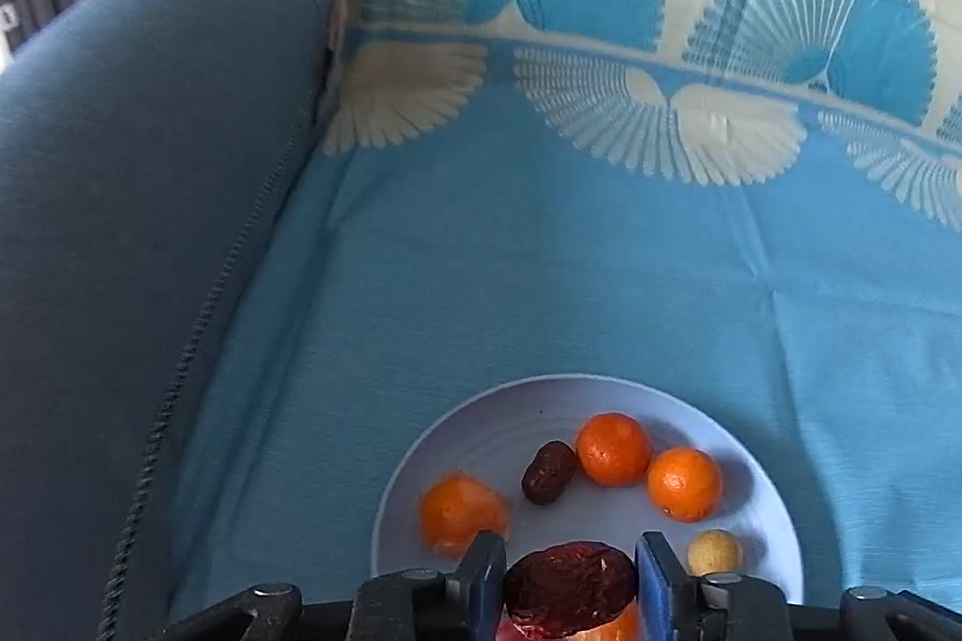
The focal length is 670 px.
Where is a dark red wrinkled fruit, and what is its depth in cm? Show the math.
Position in the image: (565, 590)
Edges: (557, 546), (584, 630)
Apparent size = sqrt((584 - 557)**2 + (630 - 546)**2) = 88 px
Real size ~ 1.9 cm
Depth = focal length * real size / apparent size = 670 * 1.9 / 88 = 14.5 cm
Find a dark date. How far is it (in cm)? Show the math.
Position in the image: (550, 472)
Edges: (530, 502), (568, 445)
Apparent size = sqrt((568 - 530)**2 + (502 - 445)**2) = 69 px
Real size ~ 3.3 cm
Depth = focal length * real size / apparent size = 670 * 3.3 / 69 = 32.0 cm
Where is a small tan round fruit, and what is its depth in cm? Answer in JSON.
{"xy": [715, 553], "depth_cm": 29.6}
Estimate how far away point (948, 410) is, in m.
0.399
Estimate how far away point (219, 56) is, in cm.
32.4
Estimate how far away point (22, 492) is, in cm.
17.2
